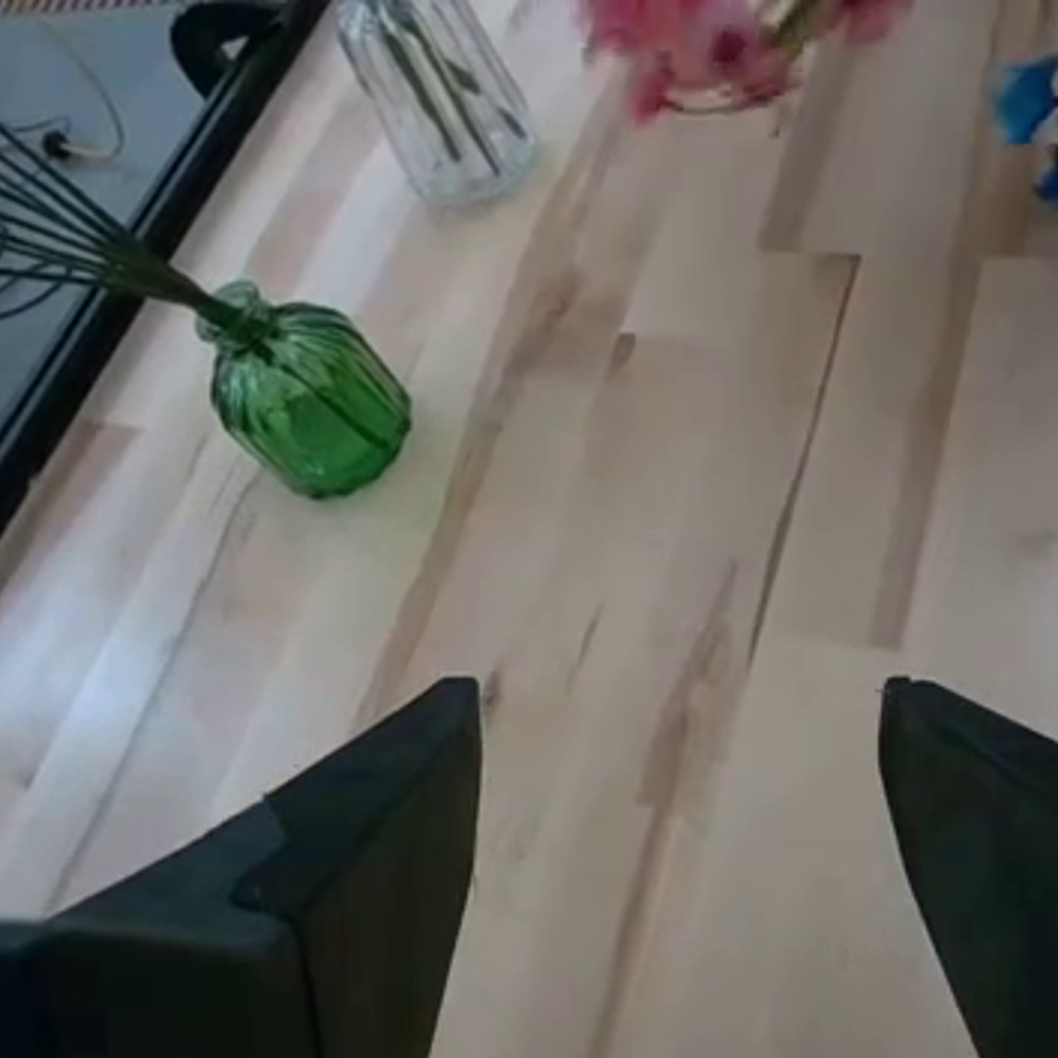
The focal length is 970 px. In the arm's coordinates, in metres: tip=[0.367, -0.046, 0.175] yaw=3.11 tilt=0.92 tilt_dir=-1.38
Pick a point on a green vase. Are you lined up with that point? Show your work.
Green vase: pixel (310, 403)
Going straight down, the gripper lands at: (827, 957)
Offset right in the picture: about -0.162 m
Offset up in the picture: about 0.193 m
Picture right, in the arm's axes = (cos(yaw), sin(yaw)) = (cos(3.11), sin(3.11)) = (-1.000, 0.032)
Picture up, in the arm's axes = (-sin(yaw), cos(yaw)) = (-0.032, -1.000)
Move = offset right * picture right + offset up * picture up = -0.162 * (-1.000, 0.032) + 0.193 * (-0.032, -1.000) = (0.156, -0.198) m
New position = tip + move = (0.367, -0.046) + (0.156, -0.198) = (0.523, -0.244) m
Length of the move = sqrt(0.156^2 + (-0.198)^2) = 0.252 m
Lined up (within 0.02 m)? 0.252 >= 0.02, so no
